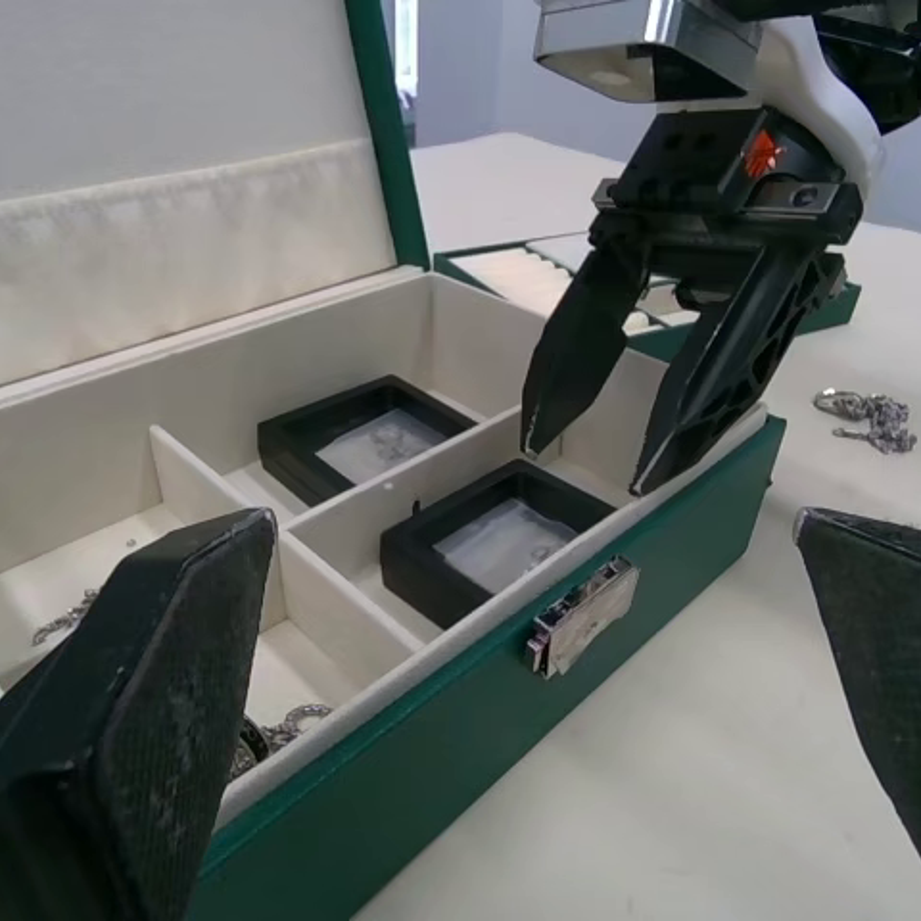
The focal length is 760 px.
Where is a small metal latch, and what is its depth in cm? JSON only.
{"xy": [572, 622], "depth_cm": 17.3}
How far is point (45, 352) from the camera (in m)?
0.244
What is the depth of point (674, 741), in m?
0.212
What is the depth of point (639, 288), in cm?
24.4
